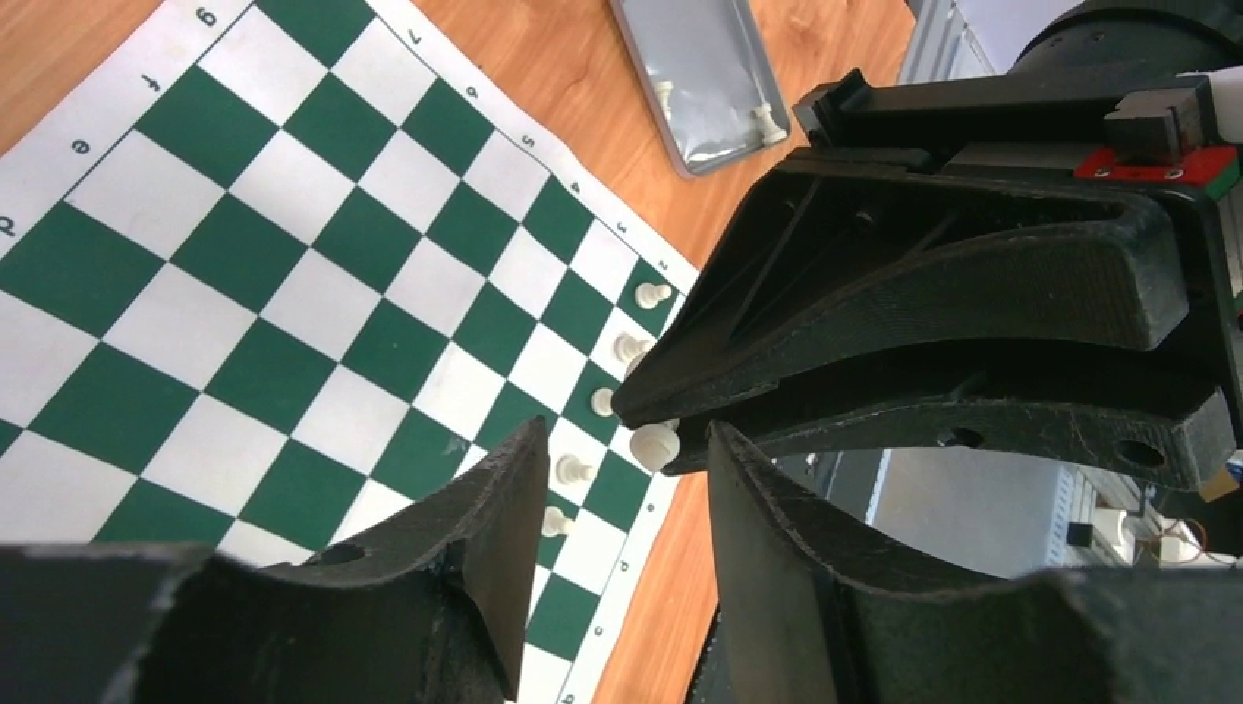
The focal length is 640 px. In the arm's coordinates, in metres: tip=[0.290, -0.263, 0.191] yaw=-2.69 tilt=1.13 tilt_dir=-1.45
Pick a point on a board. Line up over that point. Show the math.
Board: pixel (326, 264)
Spot straight below the gripper: (408, 435)
Gap right in the picture ≈ -0.041 m
Gap up in the picture ≈ 0.076 m
Picture right, in the arm's axes = (cos(yaw), sin(yaw)) = (cos(-2.69), sin(-2.69)) = (-0.900, -0.436)
Picture up, in the arm's axes = (-sin(yaw), cos(yaw)) = (0.436, -0.900)
Move = gap right × picture right + gap up × picture up = -0.041 × (-0.900, -0.436) + 0.076 × (0.436, -0.900) = (0.070, -0.051) m
Target = tip + move = (0.290, -0.263) + (0.070, -0.051) = (0.360, -0.314) m
Length of the move = √(0.070² + (-0.051)²) = 0.087 m
Already lined up (within 0.02 m)? 0.087 ≥ 0.02, so no
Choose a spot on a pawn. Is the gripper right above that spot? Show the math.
Pawn: pixel (654, 294)
Spot straight below the gripper: (408, 435)
Gap right in the picture ≈ 0.139 m
Gap up in the picture ≈ 0.086 m
Picture right, in the arm's axes = (cos(yaw), sin(yaw)) = (cos(-2.69), sin(-2.69)) = (-0.900, -0.436)
Picture up, in the arm's axes = (-sin(yaw), cos(yaw)) = (0.436, -0.900)
Move = gap right × picture right + gap up × picture up = 0.139 × (-0.900, -0.436) + 0.086 × (0.436, -0.900) = (-0.088, -0.138) m
Target = tip + move = (0.290, -0.263) + (-0.088, -0.138) = (0.202, -0.401) m
Length of the move = √((-0.088)² + (-0.138)²) = 0.164 m
Lined up (within 0.02 m)? 0.164 ≥ 0.02, so no
